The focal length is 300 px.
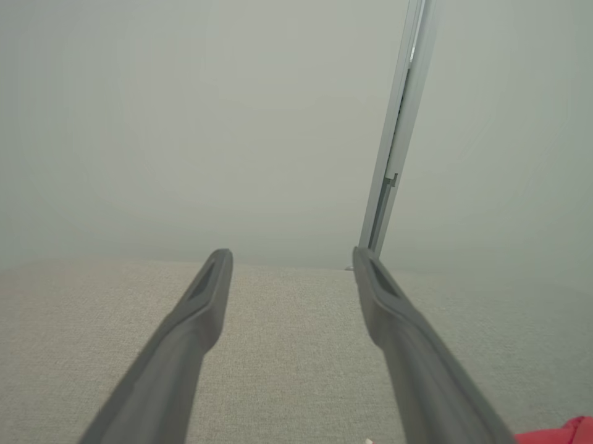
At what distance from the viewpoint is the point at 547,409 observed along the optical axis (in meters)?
0.262

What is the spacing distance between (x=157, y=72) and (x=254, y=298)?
520 mm

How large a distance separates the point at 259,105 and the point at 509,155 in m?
0.635

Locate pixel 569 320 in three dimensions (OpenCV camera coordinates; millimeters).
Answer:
(403, 146, 425)

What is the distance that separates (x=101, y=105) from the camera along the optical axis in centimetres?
62.5

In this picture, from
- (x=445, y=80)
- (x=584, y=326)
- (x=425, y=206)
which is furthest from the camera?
(x=425, y=206)

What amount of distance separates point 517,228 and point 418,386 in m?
0.980

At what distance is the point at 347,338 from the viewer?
328mm

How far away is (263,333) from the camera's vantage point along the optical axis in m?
0.323

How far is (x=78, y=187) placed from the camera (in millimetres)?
669

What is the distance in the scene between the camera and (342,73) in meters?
0.667

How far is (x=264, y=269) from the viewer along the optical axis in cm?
48.8

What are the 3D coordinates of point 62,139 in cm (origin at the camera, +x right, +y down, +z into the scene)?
(-49.7, -17.5, 63.5)

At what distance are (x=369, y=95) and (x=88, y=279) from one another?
0.642 meters

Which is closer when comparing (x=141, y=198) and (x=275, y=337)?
(x=275, y=337)

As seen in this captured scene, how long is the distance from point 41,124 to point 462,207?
100.6 cm

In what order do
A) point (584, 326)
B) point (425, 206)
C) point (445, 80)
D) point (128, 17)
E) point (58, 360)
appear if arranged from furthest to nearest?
point (425, 206), point (445, 80), point (128, 17), point (584, 326), point (58, 360)

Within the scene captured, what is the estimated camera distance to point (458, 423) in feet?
0.163

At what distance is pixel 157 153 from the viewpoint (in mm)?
671

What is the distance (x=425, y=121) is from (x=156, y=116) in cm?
60.7

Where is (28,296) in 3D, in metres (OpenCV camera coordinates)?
(-0.328, 0.091, 0.356)

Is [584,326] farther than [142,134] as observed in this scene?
No
